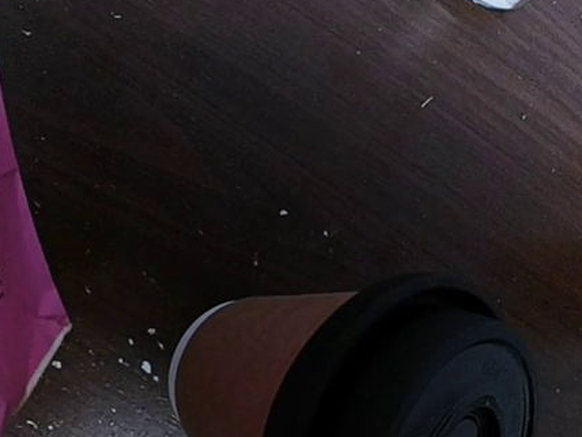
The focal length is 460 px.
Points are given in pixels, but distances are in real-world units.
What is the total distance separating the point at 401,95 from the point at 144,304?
0.164m

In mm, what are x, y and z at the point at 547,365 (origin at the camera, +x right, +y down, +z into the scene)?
(146, 84, 227)

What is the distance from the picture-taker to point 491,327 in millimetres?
89

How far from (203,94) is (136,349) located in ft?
0.389

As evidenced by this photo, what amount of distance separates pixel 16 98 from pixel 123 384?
0.461 feet

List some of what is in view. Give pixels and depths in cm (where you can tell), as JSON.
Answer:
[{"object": "takeout coffee", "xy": [245, 379]}, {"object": "black plastic lid", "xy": [420, 413], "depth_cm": 7.8}]

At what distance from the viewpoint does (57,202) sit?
0.617 ft

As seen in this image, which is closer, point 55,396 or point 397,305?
point 397,305

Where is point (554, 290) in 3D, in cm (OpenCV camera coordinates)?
(15.3, 4.2, 23.6)

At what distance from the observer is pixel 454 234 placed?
0.745ft

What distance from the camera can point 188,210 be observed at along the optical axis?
0.658 feet

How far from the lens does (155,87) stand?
20.7 centimetres

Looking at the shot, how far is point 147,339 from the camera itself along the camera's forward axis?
186mm

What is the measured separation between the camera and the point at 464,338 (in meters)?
0.084

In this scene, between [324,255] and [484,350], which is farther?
[324,255]

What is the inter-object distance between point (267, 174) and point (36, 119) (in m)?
0.114

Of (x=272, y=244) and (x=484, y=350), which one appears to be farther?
(x=272, y=244)

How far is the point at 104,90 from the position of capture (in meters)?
0.201
